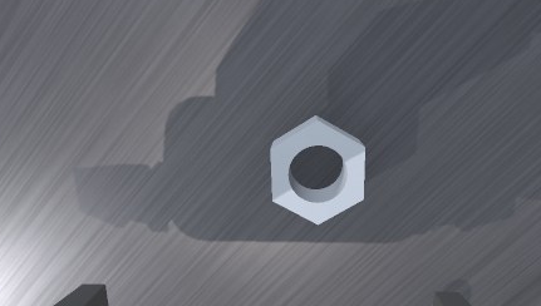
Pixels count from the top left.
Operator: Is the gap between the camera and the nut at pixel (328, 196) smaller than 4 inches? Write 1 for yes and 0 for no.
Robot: 0
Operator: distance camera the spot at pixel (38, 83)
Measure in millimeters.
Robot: 159 millimeters.
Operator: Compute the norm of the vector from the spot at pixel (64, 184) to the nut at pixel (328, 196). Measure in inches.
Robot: 4.1 inches.
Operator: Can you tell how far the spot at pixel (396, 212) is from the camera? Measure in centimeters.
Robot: 15.8 centimeters.
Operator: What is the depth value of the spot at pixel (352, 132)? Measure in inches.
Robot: 6.0 inches.
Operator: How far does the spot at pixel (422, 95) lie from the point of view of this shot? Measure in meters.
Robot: 0.149 meters.
